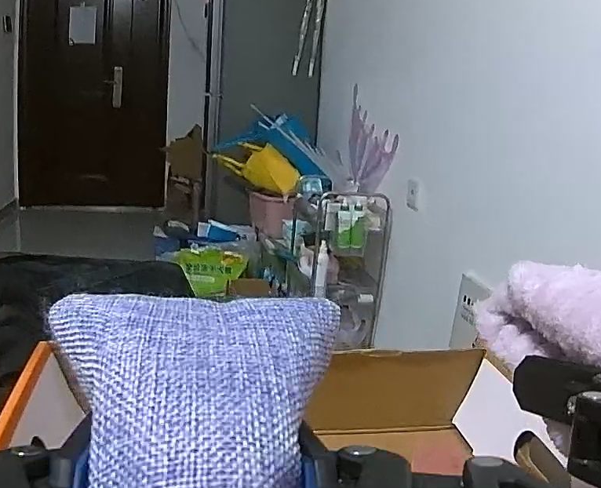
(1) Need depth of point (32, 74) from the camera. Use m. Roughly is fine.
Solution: Around 4.06 meters.
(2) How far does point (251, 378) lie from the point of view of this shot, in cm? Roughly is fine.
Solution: Its depth is about 12 centimeters.
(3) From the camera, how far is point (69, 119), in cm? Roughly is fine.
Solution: Its depth is about 423 centimeters.
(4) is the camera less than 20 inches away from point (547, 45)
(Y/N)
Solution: N.
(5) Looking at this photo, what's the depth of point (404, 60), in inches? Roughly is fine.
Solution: Estimated at 73 inches.
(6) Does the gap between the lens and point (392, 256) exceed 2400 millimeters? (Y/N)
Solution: N.
